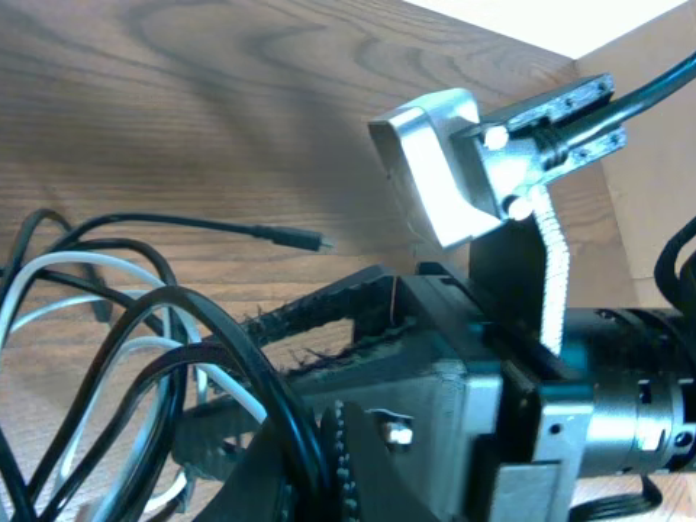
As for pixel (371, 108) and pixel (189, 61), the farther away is pixel (371, 108).
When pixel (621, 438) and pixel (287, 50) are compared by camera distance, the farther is pixel (287, 50).
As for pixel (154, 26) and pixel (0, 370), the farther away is pixel (154, 26).
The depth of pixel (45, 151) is 29.3 centimetres.
